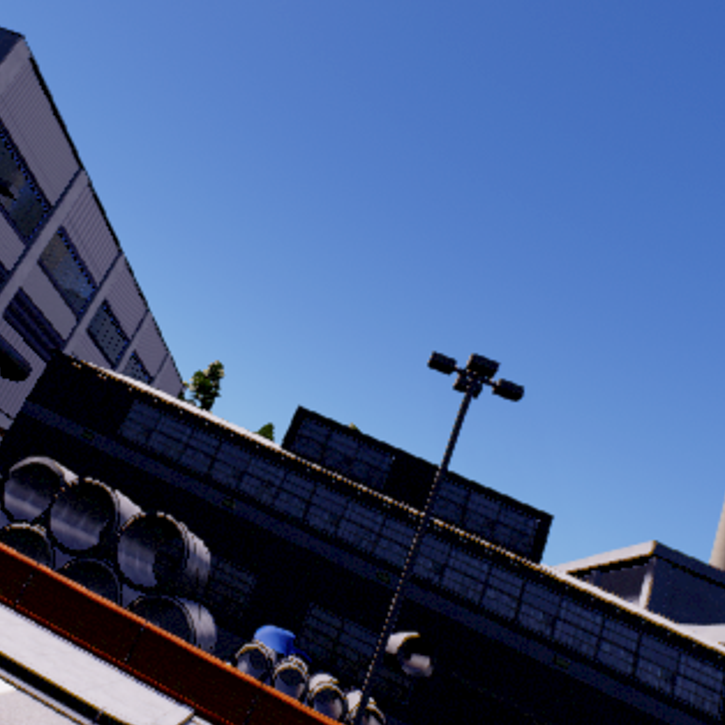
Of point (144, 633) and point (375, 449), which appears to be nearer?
point (144, 633)

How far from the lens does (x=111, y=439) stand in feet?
91.3

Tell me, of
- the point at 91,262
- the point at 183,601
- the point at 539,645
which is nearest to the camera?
the point at 183,601

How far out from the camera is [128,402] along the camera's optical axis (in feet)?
93.2

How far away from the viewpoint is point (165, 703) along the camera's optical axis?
16519 mm

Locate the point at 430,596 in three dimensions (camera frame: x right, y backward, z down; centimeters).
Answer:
(204, -2735, 775)

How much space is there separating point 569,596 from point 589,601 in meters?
0.68

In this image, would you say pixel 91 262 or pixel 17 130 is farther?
pixel 91 262

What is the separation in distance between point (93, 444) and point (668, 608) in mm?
36404

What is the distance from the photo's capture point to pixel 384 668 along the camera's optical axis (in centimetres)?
2664

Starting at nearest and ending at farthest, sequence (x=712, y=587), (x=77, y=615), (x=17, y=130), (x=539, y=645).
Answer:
(x=77, y=615)
(x=17, y=130)
(x=539, y=645)
(x=712, y=587)

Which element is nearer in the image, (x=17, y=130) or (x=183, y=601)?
(x=183, y=601)

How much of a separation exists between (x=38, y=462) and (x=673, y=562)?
129 ft

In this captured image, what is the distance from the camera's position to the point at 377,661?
1770 centimetres

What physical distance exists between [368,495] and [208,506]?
19.1ft

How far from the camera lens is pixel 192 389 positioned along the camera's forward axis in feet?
183

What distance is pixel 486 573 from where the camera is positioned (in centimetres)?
2792

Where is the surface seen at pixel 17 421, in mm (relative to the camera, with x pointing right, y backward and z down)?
(-13522, -27755, 2235)

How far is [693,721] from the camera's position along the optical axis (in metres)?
27.0

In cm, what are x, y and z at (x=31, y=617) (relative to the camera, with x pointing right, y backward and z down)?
(-792, -1757, 593)

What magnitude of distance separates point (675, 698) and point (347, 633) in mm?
10528

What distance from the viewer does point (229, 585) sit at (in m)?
26.9

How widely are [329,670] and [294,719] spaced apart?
29.1 feet
